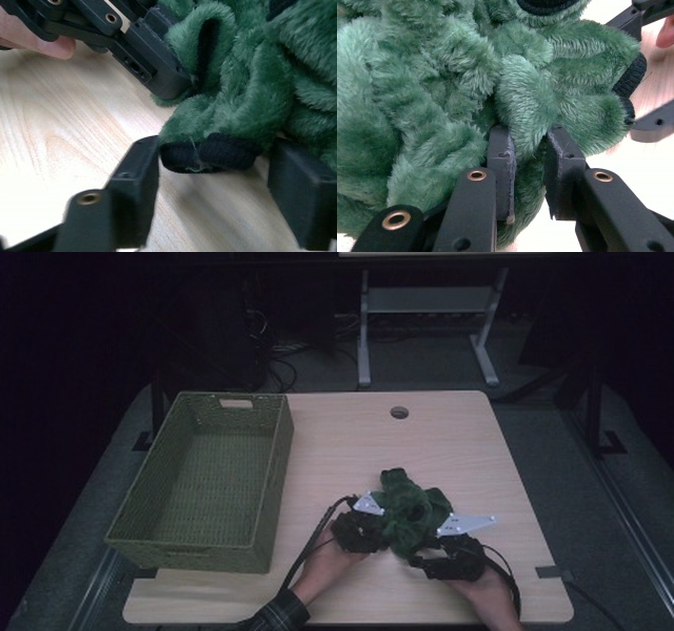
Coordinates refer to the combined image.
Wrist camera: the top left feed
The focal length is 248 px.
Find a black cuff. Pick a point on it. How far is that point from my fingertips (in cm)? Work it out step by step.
Where the fingertips would meet: at (209, 150), depth ≈ 11.2 cm
Black cuff: at (208, 154), depth ≈ 10.0 cm
Forward = object depth - fingertip depth = 10.0 - 11.2 = -1.2 cm
Right of the fingertips ≈ -0.2 cm
Down from the fingertips ≈ 0.1 cm
Total distance = sqrt(forward^2 + right^2 + down^2) = sqrt((-1.2)^2 + (-0.2)^2 + 0.1^2) = 1.2 cm
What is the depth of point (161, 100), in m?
0.141
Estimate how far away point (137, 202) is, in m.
0.068
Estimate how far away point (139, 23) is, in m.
0.113
